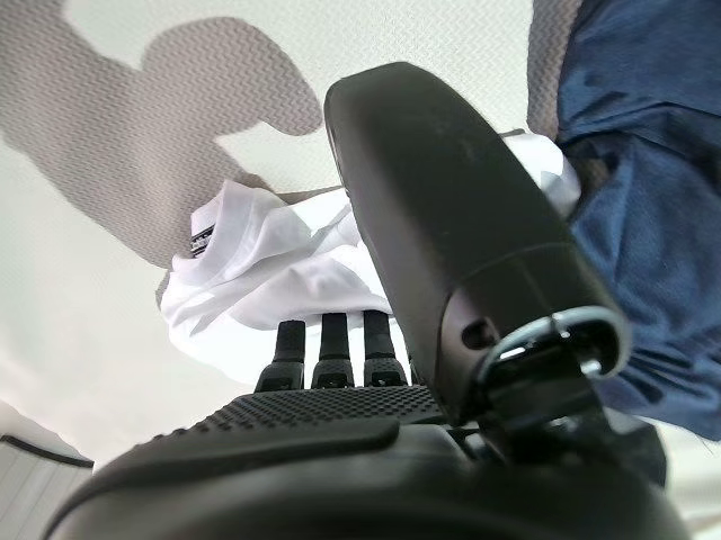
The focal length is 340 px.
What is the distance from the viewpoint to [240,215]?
0.534 feet

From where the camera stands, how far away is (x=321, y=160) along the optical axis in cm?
17.7

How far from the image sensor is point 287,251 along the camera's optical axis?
0.548 feet

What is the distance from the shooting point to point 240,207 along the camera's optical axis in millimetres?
163

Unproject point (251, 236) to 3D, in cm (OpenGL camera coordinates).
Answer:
(-5.0, 1.3, -16.4)

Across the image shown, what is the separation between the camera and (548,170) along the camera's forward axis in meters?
0.156

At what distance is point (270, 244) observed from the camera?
0.535 ft

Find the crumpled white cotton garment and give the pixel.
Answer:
(260,264)

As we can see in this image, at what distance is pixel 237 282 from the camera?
0.170 m

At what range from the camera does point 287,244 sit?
0.543 feet
